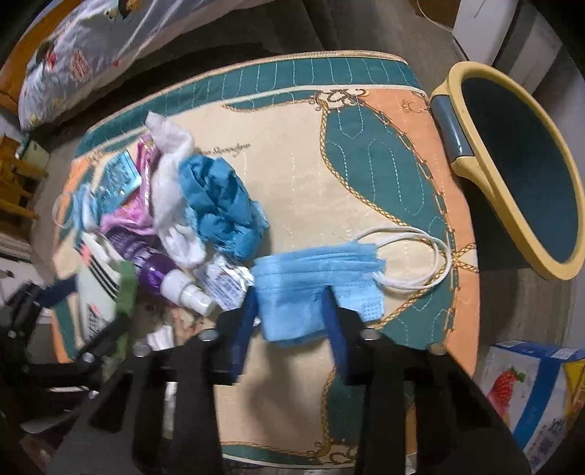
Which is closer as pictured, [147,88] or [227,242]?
[227,242]

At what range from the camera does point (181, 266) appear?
142mm

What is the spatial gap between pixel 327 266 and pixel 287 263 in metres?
0.024

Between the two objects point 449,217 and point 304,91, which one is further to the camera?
point 304,91

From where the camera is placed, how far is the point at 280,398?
127mm

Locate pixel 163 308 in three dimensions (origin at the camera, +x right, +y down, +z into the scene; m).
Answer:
(-0.101, 0.055, 0.154)

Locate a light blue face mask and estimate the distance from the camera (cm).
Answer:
(314, 281), 11.9 cm

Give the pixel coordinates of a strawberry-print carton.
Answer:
(529,394)

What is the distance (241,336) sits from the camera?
0.082m

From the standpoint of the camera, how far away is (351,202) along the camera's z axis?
14.9cm

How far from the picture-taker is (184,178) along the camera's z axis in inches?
5.20

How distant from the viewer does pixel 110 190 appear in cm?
17.8

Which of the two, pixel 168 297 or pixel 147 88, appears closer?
pixel 168 297

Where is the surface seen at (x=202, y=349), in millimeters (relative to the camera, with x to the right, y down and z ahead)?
(-31, 39, 68)

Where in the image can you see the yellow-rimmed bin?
(519, 164)

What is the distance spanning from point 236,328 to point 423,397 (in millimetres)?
75

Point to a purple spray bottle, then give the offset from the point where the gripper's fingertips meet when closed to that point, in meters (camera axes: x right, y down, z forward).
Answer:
[171,277], offset (-0.081, -0.011, 0.007)

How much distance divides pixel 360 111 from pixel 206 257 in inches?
6.62

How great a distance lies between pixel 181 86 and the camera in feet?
0.660

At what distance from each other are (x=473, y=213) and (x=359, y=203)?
0.330 ft

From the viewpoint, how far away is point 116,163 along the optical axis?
19.0 cm
